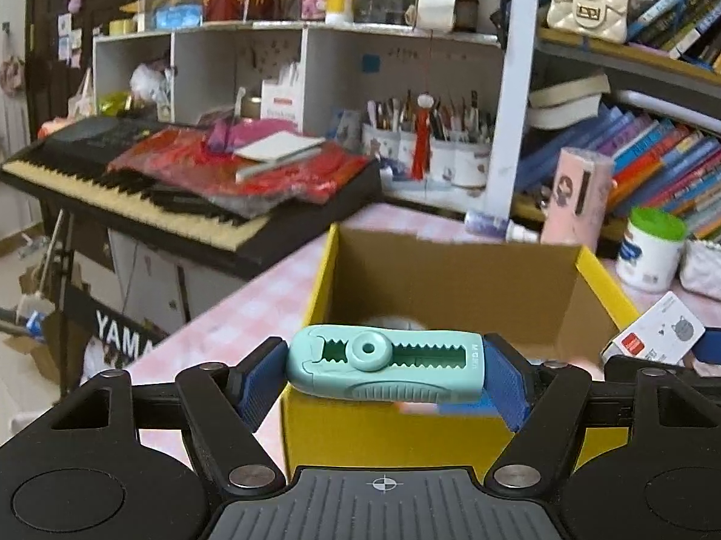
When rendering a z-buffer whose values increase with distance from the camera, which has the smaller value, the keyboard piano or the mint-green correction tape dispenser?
the mint-green correction tape dispenser
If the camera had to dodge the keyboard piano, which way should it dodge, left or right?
right
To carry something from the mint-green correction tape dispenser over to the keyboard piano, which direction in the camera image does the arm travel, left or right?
left
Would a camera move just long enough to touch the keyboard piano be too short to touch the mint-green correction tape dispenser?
no
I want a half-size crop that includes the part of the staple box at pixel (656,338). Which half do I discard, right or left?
left
